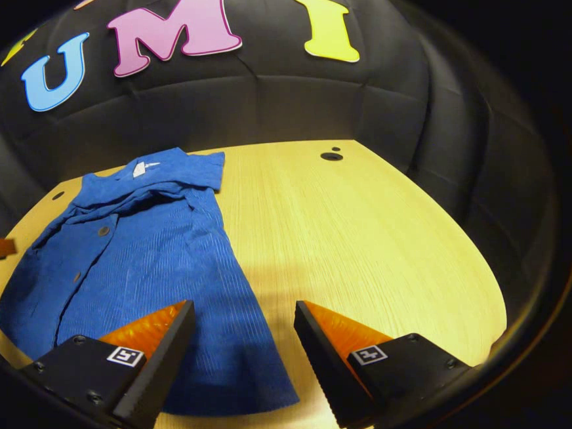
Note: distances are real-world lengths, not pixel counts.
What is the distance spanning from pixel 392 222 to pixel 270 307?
22.5 cm

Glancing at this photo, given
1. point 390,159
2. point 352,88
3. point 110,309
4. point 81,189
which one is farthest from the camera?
point 390,159

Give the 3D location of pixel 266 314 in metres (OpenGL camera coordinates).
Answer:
(-0.014, -0.108, -0.179)

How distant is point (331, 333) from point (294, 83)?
58.5 cm

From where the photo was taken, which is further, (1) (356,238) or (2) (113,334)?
(1) (356,238)

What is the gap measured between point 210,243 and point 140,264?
9.8 cm

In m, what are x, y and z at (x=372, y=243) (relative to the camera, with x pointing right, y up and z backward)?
(0.116, -0.042, -0.258)

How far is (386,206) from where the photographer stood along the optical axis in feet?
1.060

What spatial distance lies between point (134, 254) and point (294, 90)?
0.559 m

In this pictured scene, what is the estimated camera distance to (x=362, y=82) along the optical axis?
46.8 centimetres

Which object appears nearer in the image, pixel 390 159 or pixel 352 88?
pixel 352 88

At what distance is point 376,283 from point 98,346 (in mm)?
244

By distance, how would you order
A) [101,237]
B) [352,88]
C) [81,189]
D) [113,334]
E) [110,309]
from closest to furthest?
[113,334] → [110,309] → [101,237] → [81,189] → [352,88]

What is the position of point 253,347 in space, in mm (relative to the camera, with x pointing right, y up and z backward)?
(-20, -127, -144)

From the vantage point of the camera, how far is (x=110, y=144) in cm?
45.4

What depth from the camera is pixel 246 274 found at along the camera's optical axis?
0.719 feet

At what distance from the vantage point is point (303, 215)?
1.003 feet

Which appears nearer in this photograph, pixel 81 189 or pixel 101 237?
pixel 101 237

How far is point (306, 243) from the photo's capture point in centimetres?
26.0

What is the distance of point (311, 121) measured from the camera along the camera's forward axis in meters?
0.558

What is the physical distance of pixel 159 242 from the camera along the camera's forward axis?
24.4cm

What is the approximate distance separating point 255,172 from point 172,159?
25.8 cm

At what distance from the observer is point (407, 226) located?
0.930ft
